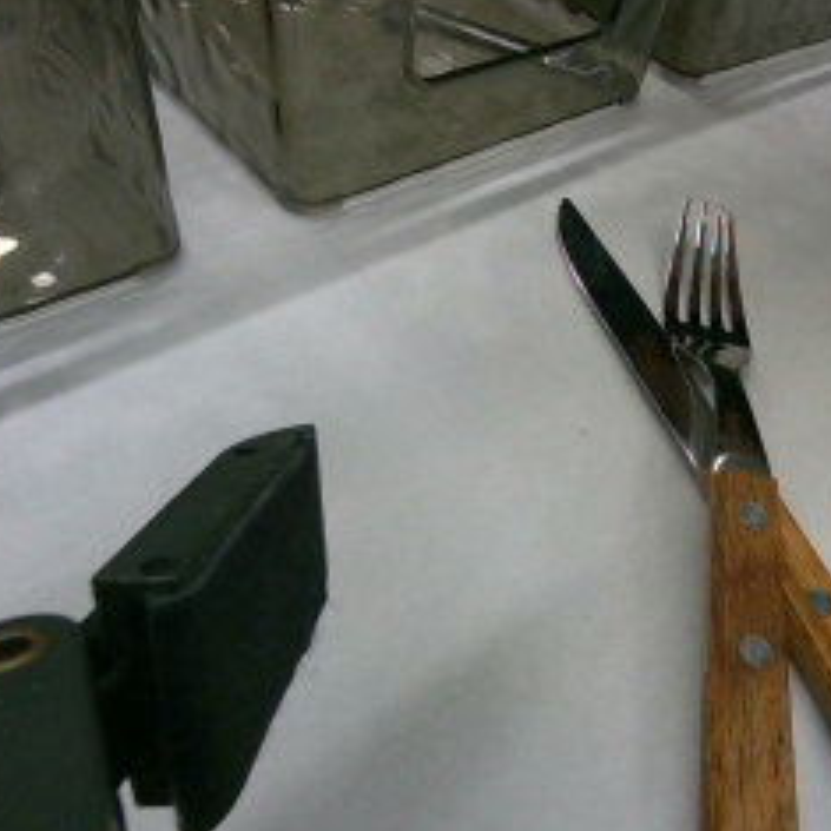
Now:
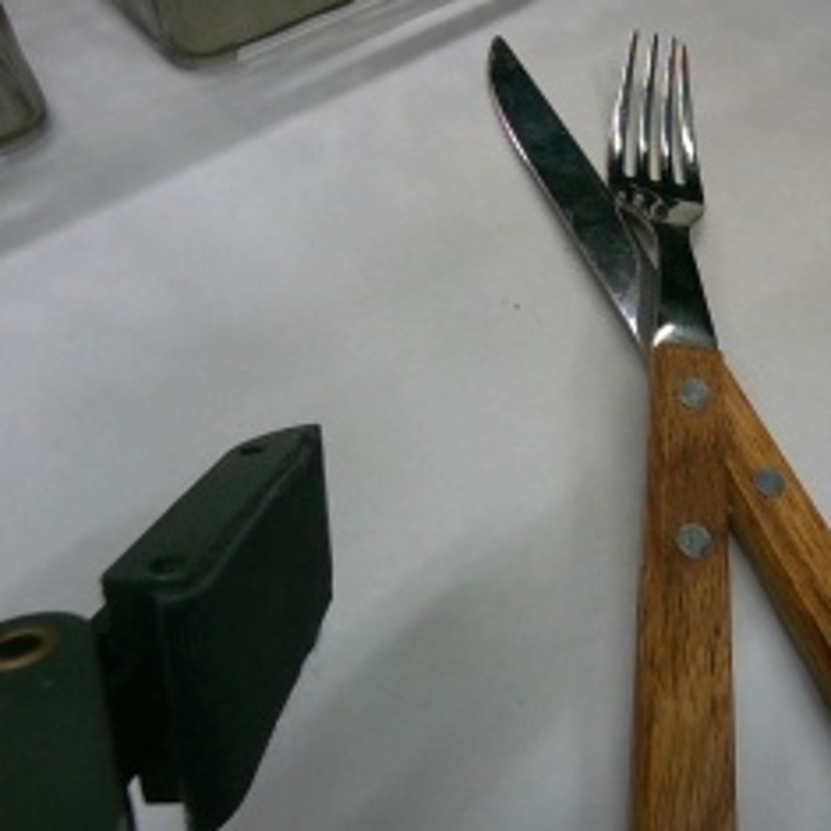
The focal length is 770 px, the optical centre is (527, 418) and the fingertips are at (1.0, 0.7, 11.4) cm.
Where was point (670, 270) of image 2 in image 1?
[725, 405]
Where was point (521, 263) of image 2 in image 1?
[587, 394]
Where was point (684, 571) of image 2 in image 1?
[747, 680]
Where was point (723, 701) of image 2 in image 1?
[787, 808]
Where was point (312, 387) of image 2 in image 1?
[397, 493]
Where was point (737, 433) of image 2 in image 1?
[791, 556]
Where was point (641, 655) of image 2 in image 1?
[708, 759]
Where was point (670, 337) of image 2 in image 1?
[728, 463]
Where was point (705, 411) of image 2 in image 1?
[763, 533]
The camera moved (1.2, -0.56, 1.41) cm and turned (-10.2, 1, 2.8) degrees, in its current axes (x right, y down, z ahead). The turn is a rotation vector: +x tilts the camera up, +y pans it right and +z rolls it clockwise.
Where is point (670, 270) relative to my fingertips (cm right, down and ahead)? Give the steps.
In image 1: (725, 405)
Lens distortion: small
With the camera's turn undone = (725, 405) rotated by (10.2, -1, -2.8) degrees = (710, 257)
Disparity in x = 710 - 670 = 40 px
Pixels from centre = 710 - 527 = 183 px
Depth = (focal length · move right - pixels from centre · move ahead) / disparity = (770 · 1.2 - 183 · 1.41) / 40 = (924 - 258.03) / 40 = 665.97 / 40 = 16.6 cm
Right of the camera = (x - centre x) · depth / focal length = (670 - 527) · 16.6 / 770 = 3.1 cm
Down from the camera = (y - centre y) · depth / focal length = (270 - 418) · 16.6 / 770 = -3.2 cm
From the fingertips = (right, down, depth) - fingertips = (3.1, -3.2, 16.6) - (1.0, 0.7, 11.4) = (2.1, -3.9, 5.2) cm
Between the fingers? no
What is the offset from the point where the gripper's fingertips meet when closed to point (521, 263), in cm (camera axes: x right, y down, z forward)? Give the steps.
In image 1: (587, 394)
Lens distortion: small
With the camera's turn undone = (587, 394) rotated by (10.2, -1, -2.8) degrees = (570, 252)
Disparity in x = 570 - 521 = 49 px
Pixels from centre = 570 - 527 = 43 px
Depth = (focal length · move right - pixels from centre · move ahead) / disparity = (770 · 1.2 - 43 · 1.41) / 49 = (924 - 60.63) / 49 = 863.37 / 49 = 17.6 cm
Right of the camera = (x - centre x) · depth / focal length = (521 - 527) · 17.6 / 770 = -0.1 cm
Down from the camera = (y - centre y) · depth / focal length = (263 - 418) · 17.6 / 770 = -3.5 cm
From the fingertips = (right, down, depth) - fingertips = (-0.1, -3.5, 17.6) - (1.0, 0.7, 11.4) = (-1.1, -4.2, 6.2) cm
Between the fingers? no
